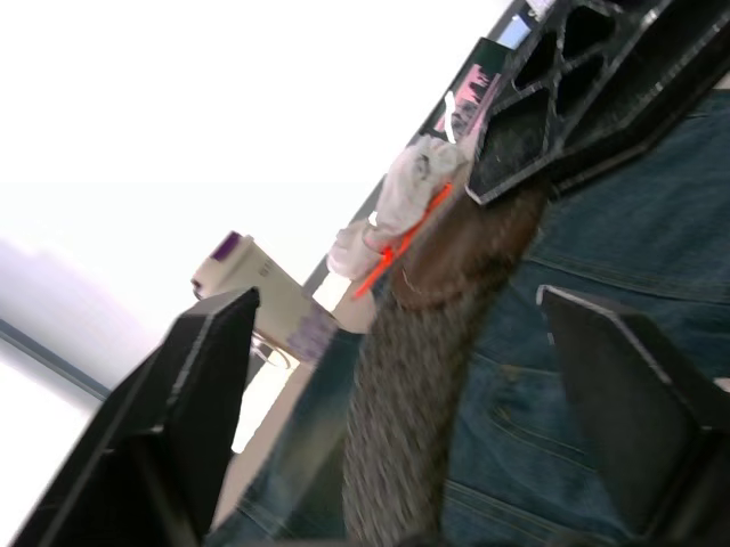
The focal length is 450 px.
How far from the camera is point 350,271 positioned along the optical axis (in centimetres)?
64.8

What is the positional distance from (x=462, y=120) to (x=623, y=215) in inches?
24.49

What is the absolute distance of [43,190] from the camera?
69.4cm

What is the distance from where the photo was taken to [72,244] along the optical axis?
0.698 m

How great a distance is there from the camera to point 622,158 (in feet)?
0.253

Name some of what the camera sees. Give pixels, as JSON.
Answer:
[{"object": "belt", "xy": [416, 376]}]

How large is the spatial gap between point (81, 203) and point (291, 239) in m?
0.342

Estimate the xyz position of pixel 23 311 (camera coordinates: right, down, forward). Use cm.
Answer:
(-50.6, 5.5, 65.7)

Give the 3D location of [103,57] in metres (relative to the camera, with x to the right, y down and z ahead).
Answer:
(-0.447, -0.370, 0.756)

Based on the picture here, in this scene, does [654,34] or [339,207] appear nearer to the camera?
[654,34]

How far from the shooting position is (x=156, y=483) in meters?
0.063

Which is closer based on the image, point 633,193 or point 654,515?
point 654,515

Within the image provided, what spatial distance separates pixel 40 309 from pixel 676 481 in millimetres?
804

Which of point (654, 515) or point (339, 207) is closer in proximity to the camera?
point (654, 515)

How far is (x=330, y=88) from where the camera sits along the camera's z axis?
0.930m

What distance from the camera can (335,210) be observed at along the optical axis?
86.2 centimetres

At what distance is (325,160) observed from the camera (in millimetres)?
884

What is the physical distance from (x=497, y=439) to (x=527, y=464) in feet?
0.089
